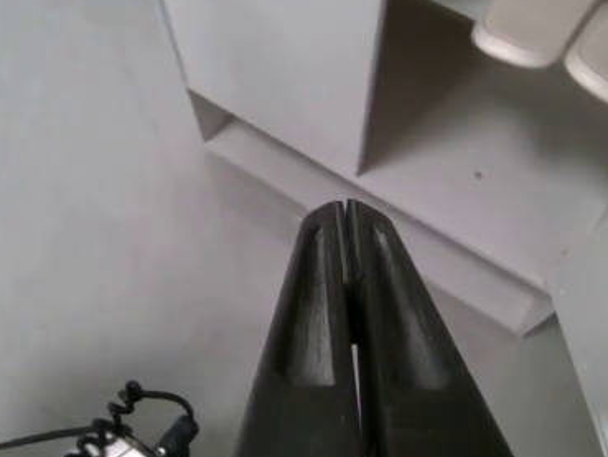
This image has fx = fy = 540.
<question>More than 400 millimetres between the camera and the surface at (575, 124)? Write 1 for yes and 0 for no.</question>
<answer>1</answer>
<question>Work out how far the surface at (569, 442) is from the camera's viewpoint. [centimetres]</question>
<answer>Around 74.5 centimetres.</answer>
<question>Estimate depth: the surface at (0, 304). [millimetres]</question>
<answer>Around 845 millimetres.</answer>
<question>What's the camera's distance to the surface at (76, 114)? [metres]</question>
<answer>Around 0.999 metres.</answer>
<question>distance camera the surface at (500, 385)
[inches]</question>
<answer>Around 30.8 inches.</answer>
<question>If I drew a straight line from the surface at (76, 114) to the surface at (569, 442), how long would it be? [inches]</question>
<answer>Around 38.1 inches.</answer>
